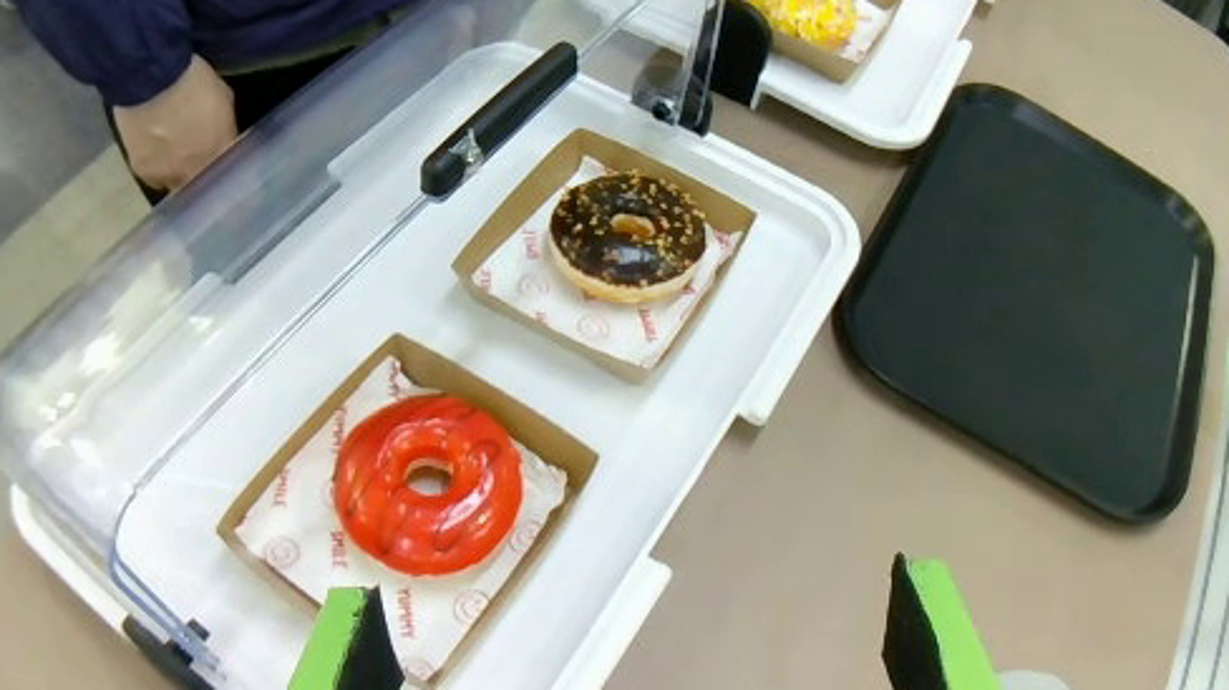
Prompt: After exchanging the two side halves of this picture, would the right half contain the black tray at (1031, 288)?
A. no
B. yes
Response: A. no

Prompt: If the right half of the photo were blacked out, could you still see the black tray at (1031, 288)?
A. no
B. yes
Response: A. no

